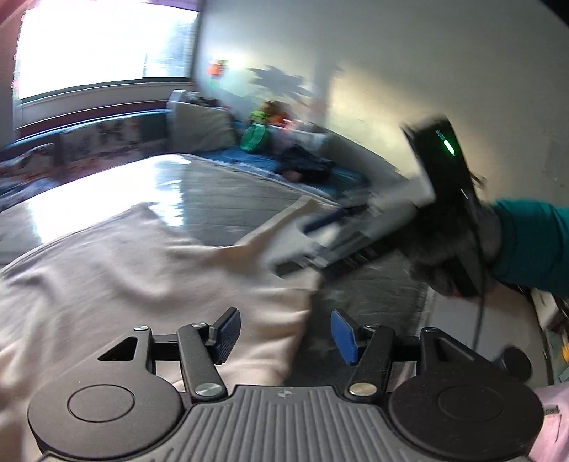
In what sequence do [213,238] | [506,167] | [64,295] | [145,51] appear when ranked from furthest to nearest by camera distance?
[145,51], [506,167], [213,238], [64,295]

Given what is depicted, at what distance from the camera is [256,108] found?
2284 mm

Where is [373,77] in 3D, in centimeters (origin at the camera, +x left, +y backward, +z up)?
(-64.3, -158.5, 128.0)

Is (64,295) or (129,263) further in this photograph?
(129,263)

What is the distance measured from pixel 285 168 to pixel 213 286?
4.649 feet

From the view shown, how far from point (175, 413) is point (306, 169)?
1600 mm

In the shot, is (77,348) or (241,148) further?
(241,148)

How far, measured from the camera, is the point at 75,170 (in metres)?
1.266

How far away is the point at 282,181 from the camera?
1.541 m

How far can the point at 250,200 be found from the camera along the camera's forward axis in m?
0.444

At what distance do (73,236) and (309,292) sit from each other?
31.9cm

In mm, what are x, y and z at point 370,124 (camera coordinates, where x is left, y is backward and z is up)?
(-628, -1771, 949)

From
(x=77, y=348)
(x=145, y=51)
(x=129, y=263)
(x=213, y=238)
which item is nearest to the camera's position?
(x=77, y=348)

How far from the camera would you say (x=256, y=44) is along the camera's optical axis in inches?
77.24

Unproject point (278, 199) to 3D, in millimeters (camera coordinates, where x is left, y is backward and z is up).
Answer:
(15, -460, 87)

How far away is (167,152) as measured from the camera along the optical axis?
1928 millimetres

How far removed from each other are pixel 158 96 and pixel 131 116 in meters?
1.042

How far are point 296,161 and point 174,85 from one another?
205.6 centimetres

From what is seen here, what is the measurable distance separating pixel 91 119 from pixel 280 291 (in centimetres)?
250.1

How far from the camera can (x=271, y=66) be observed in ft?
6.546

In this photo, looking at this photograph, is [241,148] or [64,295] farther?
[241,148]

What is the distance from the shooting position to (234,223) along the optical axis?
14.41 inches

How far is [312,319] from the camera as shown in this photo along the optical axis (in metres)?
0.238
